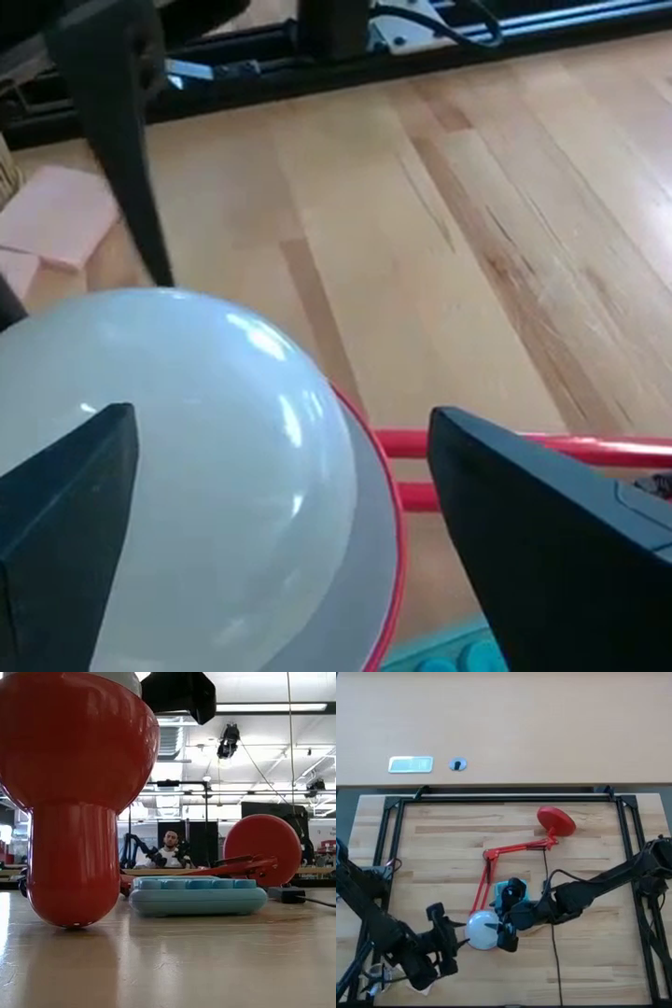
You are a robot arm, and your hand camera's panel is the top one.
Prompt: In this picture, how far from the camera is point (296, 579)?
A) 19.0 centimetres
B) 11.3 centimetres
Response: B)

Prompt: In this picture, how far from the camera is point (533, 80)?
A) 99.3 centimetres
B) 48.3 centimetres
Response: B)

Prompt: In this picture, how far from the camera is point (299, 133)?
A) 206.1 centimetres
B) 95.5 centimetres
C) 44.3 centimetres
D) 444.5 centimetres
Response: C)

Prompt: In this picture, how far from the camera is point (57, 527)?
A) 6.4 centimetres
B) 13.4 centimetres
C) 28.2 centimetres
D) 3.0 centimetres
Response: A)

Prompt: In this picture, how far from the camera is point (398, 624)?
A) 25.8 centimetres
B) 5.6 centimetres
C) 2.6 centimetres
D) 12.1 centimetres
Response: A)

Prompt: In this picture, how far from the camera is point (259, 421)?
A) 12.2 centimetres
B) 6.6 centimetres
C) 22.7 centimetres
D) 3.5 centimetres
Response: A)

